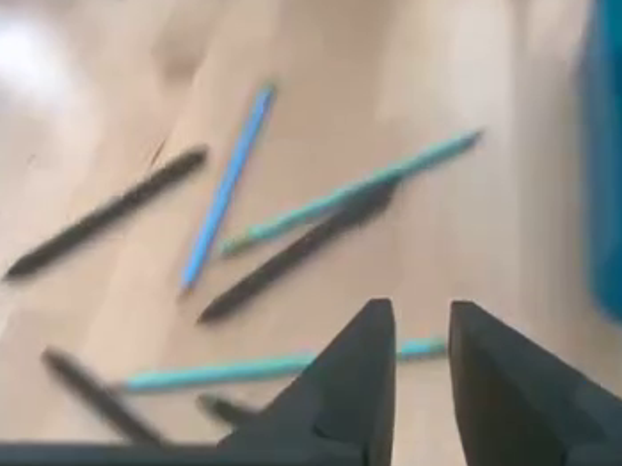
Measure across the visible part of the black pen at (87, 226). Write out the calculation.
Actual size ≈ 14.0 cm
Opposite edges: (8, 278), (205, 151)
Apparent size = sqrt((205 - 8)^2 + (278 - 151)^2) = 234 px
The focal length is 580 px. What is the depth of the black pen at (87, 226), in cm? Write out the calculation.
Distance from the camera = focal length * actual size / apparent size = 580 * 14.0 / 234 = 34.7 cm
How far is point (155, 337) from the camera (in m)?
0.31
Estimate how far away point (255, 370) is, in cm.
29.2
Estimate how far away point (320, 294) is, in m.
0.32
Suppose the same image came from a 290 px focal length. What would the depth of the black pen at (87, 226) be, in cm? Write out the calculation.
Distance from the camera = focal length * actual size / apparent size = 290 * 14.0 / 234 = 17.4 cm
